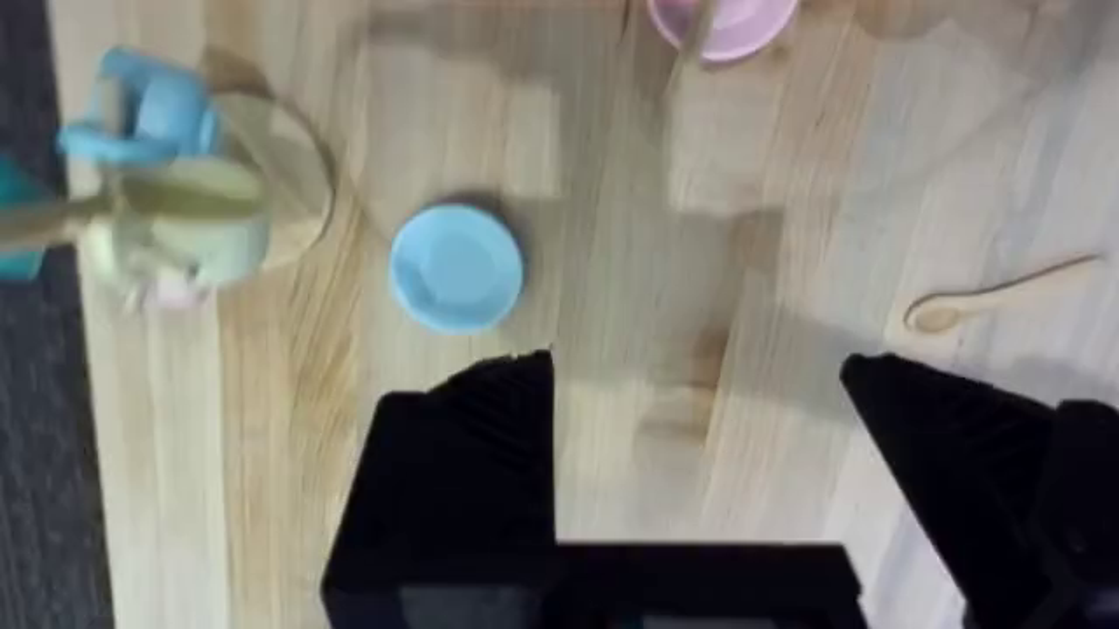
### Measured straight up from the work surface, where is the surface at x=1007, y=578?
It's 0.283 m up.

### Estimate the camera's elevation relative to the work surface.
The camera is at 0.376 m.

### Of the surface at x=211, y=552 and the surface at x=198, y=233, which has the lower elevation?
The surface at x=211, y=552 is lower.

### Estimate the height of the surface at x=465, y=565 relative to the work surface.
Its height is 0.301 m.

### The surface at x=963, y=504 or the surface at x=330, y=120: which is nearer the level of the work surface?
It's the surface at x=330, y=120.

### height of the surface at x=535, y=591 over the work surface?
It's 0.307 m up.

